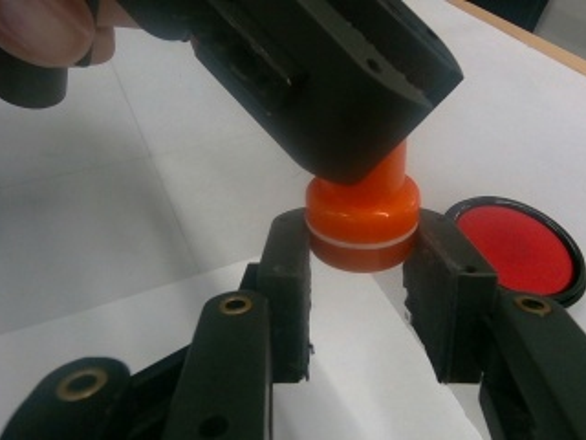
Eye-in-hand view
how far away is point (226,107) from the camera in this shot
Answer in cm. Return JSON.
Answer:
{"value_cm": 26.9}
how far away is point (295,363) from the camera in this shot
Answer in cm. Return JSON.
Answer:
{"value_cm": 7.5}
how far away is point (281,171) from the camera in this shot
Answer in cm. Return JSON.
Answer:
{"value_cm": 22.7}
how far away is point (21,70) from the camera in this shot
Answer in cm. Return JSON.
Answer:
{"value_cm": 14.5}
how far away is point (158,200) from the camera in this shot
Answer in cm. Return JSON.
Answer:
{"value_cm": 20.6}
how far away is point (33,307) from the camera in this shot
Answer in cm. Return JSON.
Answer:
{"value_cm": 16.2}
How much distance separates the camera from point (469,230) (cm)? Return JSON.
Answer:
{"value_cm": 18.7}
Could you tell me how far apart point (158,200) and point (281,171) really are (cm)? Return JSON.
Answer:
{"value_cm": 6.7}
